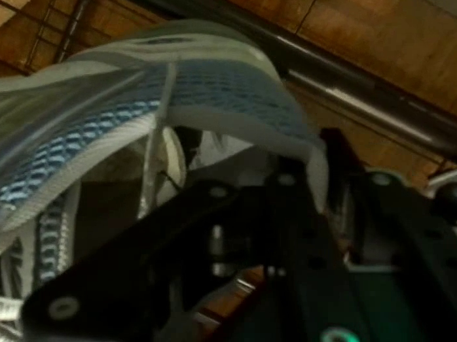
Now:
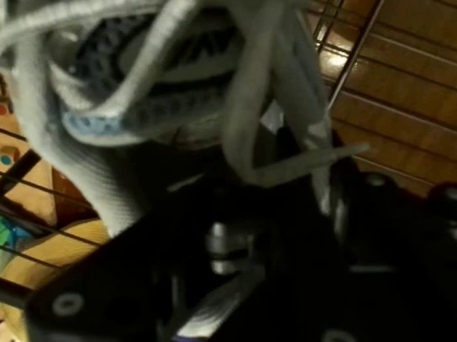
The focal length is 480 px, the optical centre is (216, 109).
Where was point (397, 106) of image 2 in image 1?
hidden
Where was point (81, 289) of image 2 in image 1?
on the gripper
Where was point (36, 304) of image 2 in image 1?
on the gripper
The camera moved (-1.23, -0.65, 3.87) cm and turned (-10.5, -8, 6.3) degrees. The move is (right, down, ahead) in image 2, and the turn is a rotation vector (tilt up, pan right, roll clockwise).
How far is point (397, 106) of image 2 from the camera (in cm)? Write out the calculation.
Match in image 1: hidden, so can't triangulate
Depth by eye: about 54.6 cm
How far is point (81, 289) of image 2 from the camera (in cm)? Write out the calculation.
Match in image 1: it moves with the camera, so can't triangulate
Depth by eye: about 8.7 cm
